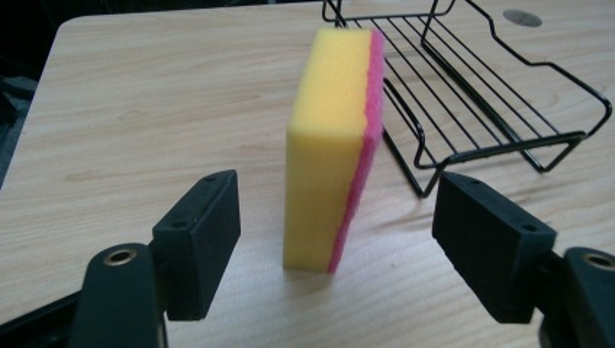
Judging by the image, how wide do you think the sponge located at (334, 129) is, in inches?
about 1.2 in
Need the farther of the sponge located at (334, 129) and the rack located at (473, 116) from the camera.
the rack
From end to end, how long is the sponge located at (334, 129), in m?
about 0.124 m
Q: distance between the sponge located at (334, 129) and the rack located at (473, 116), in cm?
about 22.7 cm
